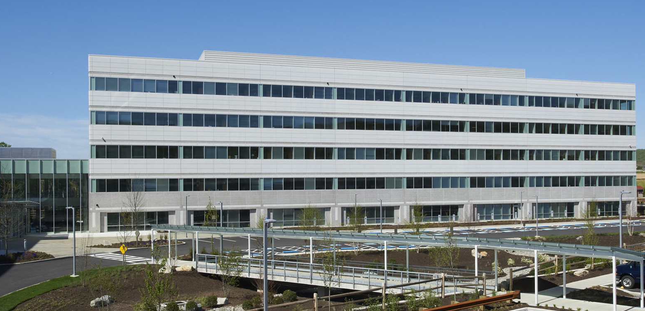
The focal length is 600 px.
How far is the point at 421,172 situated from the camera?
225 ft

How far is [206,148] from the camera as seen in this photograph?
61708 mm

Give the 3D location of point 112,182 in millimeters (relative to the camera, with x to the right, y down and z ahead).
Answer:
(-20615, 2592, 59690)

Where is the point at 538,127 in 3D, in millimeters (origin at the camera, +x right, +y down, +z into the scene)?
(26434, -3454, 72713)

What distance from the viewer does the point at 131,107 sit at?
2351 inches

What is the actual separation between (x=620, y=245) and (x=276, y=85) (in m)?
37.5

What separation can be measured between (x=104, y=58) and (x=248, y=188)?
19.2 m

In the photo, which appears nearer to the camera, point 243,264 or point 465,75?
point 243,264

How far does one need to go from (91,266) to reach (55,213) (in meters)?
25.7

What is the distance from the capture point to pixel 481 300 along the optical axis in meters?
23.7

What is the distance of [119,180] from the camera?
59794 millimetres

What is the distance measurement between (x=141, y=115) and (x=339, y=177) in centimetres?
2166

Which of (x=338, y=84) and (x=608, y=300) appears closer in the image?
(x=608, y=300)

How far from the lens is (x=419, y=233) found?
3968cm

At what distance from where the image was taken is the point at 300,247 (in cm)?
4662

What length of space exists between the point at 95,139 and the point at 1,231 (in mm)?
12764

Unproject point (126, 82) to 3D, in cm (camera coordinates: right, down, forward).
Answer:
(-1933, -722, 5974)

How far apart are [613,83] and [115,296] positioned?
221 ft

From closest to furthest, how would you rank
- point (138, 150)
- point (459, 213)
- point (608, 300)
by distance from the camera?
point (608, 300) < point (138, 150) < point (459, 213)

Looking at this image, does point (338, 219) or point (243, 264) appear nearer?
point (243, 264)

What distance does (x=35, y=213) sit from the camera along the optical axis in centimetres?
6293

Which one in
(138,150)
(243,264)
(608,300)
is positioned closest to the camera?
(608,300)

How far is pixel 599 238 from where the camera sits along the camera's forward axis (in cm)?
5040
